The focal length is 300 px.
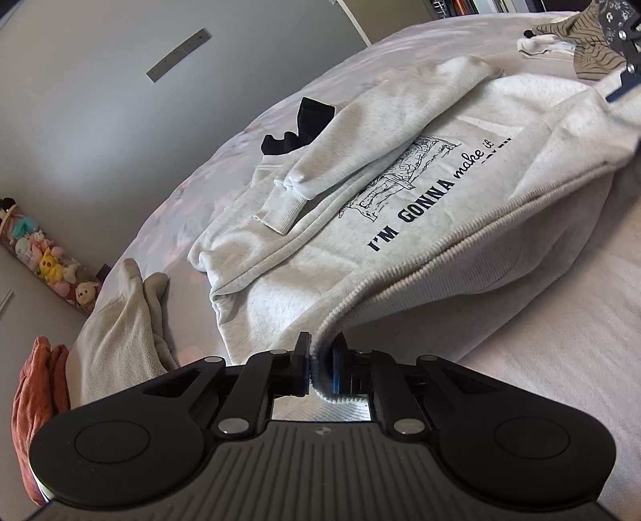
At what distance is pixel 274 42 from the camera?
145.0 cm

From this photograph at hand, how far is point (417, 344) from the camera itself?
0.162m

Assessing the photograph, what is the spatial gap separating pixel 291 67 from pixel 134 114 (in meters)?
1.014

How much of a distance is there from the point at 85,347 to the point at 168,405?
1.549 feet

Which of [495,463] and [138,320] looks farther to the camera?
[138,320]

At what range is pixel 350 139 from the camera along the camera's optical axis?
38.6cm

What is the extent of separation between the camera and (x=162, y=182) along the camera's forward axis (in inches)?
64.32

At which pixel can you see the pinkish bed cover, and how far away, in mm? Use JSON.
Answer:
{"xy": [541, 360], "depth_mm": 146}

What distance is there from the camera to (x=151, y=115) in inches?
55.64

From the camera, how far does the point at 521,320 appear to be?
0.547 ft

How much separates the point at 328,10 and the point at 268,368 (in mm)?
2136

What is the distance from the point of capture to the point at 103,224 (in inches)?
61.92

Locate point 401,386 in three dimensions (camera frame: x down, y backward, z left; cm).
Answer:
(3.4, -7.8, -2.2)

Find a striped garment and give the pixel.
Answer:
[581,46]

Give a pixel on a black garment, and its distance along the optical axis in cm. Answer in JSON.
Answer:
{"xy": [303, 129], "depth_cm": 47.5}

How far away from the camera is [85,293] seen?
1508 millimetres

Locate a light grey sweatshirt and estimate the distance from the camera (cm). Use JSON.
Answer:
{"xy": [360, 240], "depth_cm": 29.4}

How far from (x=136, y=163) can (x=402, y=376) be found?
1.960 metres

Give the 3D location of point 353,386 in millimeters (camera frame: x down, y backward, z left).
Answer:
(44, -102, -11)

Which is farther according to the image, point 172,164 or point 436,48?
point 172,164

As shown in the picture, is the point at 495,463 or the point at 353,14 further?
the point at 353,14

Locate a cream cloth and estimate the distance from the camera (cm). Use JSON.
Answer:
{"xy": [120, 320], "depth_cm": 35.9}
